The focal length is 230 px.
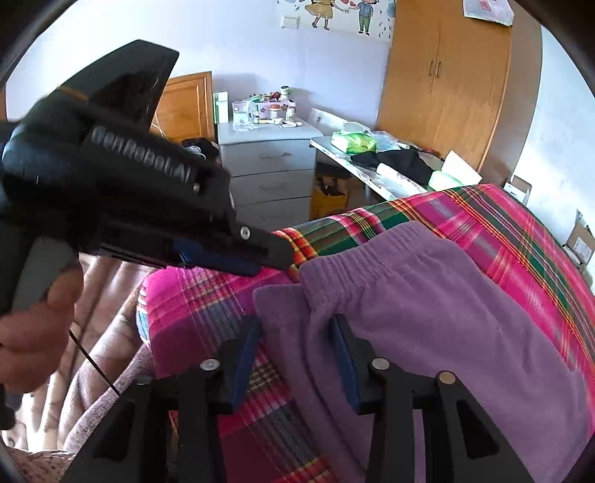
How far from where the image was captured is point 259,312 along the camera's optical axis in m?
0.126

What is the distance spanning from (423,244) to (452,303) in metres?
0.050

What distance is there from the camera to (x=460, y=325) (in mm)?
116

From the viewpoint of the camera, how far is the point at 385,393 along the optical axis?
0.199 feet

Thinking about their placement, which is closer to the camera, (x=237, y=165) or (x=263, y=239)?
(x=263, y=239)

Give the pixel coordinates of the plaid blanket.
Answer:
[521,238]

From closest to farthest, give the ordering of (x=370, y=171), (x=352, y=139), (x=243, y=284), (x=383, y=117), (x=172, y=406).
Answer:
(x=172, y=406) < (x=243, y=284) < (x=370, y=171) < (x=352, y=139) < (x=383, y=117)

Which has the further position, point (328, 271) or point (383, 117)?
point (383, 117)

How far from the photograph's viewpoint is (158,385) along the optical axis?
6.5 centimetres

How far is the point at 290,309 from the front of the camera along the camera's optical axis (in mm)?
126

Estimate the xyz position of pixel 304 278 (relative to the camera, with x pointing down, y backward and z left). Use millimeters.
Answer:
(10, -129, -5)

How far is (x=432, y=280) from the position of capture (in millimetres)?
135

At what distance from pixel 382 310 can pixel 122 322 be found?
0.447 metres

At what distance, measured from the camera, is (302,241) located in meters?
0.184

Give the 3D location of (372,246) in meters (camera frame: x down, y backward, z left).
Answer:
(-0.010, -0.148, -0.052)

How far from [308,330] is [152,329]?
0.107 metres

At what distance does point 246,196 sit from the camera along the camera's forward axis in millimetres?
910

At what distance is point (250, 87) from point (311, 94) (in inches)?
13.91
